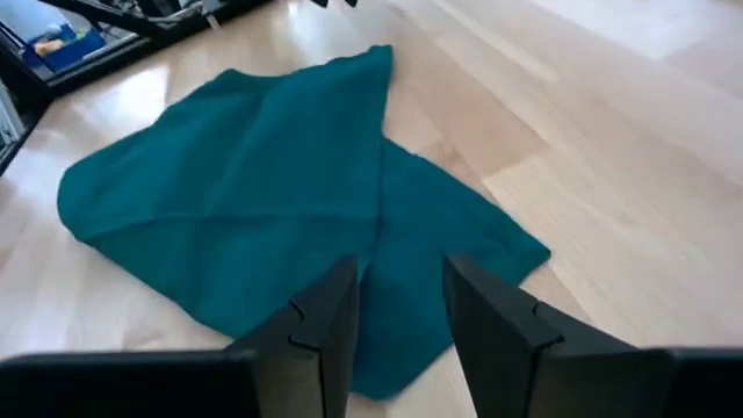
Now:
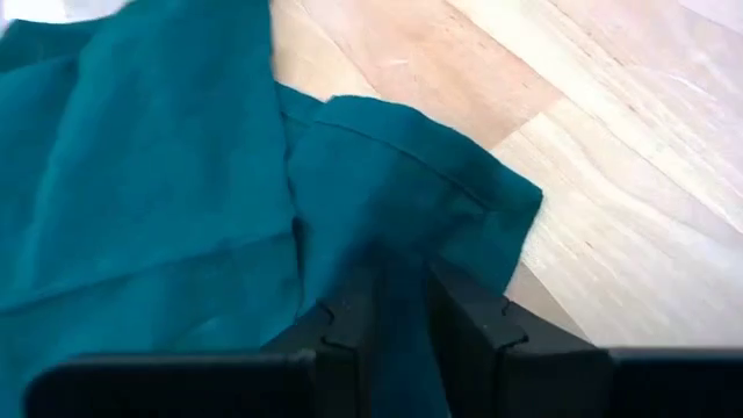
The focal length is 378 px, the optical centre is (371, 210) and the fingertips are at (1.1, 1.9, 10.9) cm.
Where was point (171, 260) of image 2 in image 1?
[299, 215]
